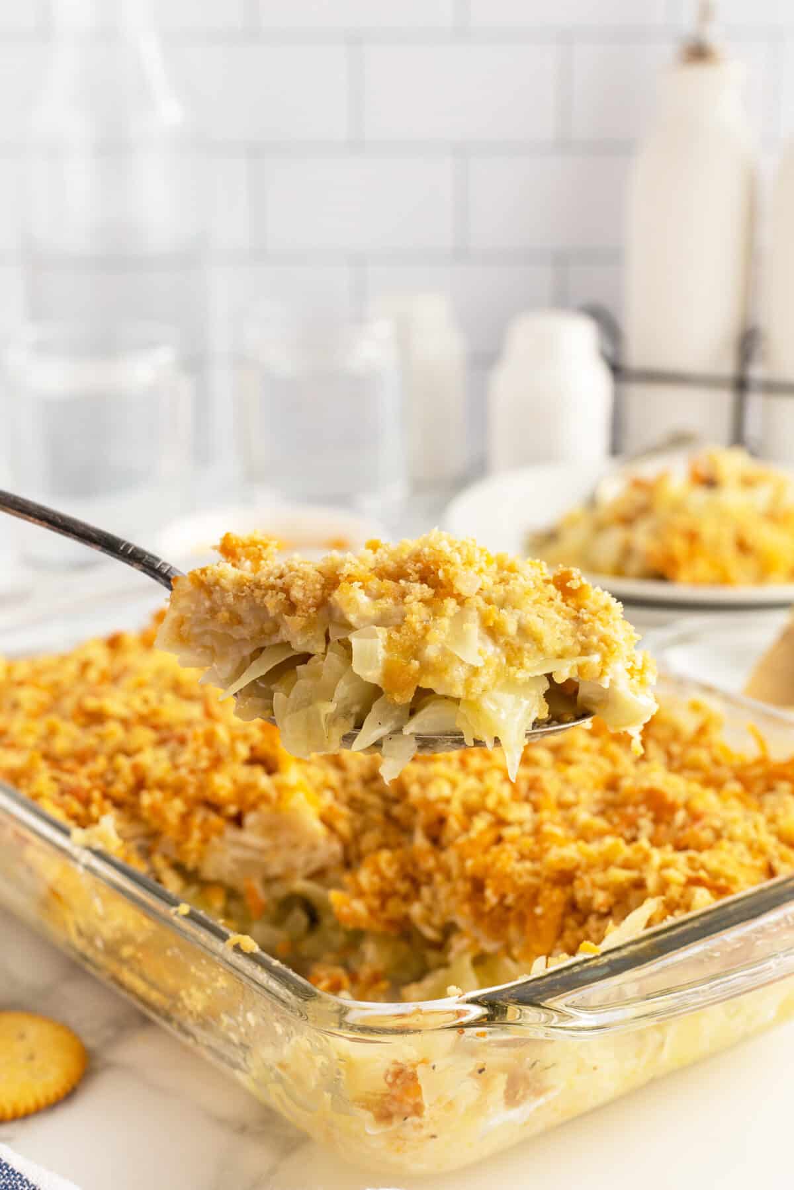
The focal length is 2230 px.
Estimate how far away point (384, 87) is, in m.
1.28
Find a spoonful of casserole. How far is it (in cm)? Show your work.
Location: (407, 645)
Edge pixels: (161, 627), (654, 674)
Size in the image = √((654 - 161)² + (674 - 627)²) = 495 px
True size ≈ 14.2 cm
Distance from the camera = focal length × true size / size in the image = 2230 × 14.2 / 495 = 64.0 cm
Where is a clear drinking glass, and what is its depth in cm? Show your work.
Location: (324, 412)
Edge pixels: (284, 312), (369, 514)
Size in the image = √((369 - 284)² + (514 - 312)²) = 219 px
True size ≈ 11.8 cm
Distance from the camera = focal length × true size / size in the image = 2230 × 11.8 / 219 = 120.2 cm
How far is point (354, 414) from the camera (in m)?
1.20
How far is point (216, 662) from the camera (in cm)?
64.2
